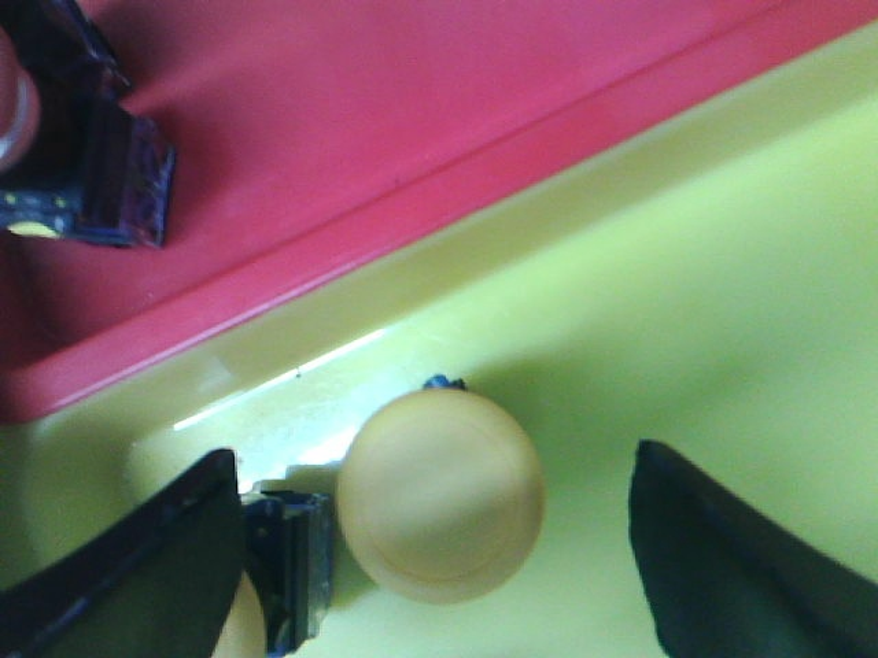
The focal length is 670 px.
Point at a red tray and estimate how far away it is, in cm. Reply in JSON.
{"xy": [339, 129], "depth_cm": 21.1}
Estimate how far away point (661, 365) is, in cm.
19.6
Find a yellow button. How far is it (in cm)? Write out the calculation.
Pixel: (441, 494)
Edge pixels: (395, 589), (489, 402)
Size in the image = √((489 - 395)² + (589 - 402)²) = 209 px
True size ≈ 3.7 cm
Distance = focal length × true size / size in the image = 670 × 3.7 / 209 = 11.9 cm
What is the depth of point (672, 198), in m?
0.200
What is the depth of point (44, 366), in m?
0.180
